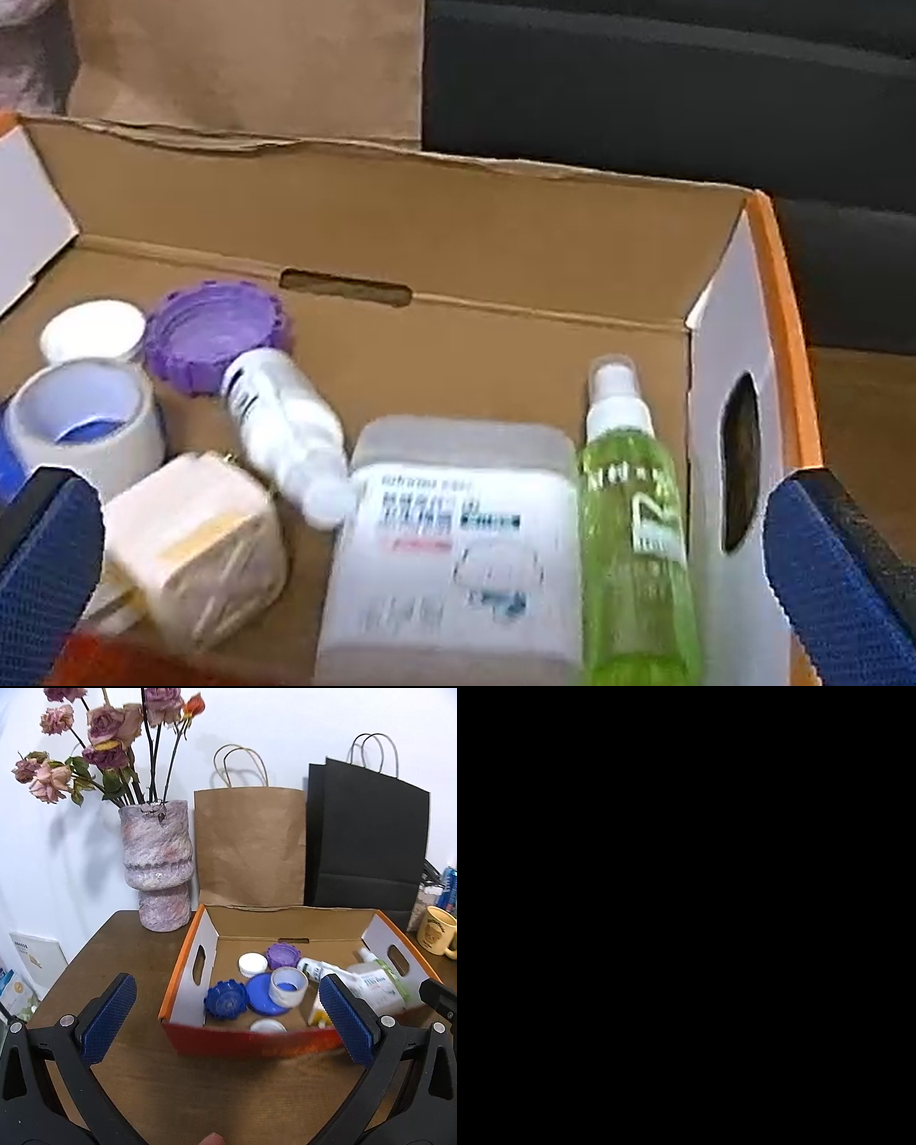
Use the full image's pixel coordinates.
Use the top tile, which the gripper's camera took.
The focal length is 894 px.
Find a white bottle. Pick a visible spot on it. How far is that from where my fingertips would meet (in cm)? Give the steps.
Where the fingertips would meet: pixel (443, 467), depth ~ 12.9 cm
White bottle: pixel (283, 422), depth ~ 24.4 cm
Forward = object depth - fingertip depth = 24.4 - 12.9 = 11.5 cm
Right of the fingertips ~ -4.4 cm
Down from the fingertips ~ 2.0 cm
Total distance = sqrt(forward**2 + right**2 + down**2) = sqrt(11.5**2 + (-4.4)**2 + 2.0**2) = 12.5 cm
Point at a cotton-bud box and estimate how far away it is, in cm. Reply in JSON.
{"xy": [458, 546], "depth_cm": 20.7}
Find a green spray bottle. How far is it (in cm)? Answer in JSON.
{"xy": [635, 531], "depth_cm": 22.5}
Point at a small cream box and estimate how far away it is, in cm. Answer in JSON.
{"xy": [196, 546], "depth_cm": 20.7}
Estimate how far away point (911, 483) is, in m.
0.28
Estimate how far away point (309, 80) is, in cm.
38.7
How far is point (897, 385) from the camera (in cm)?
32.3
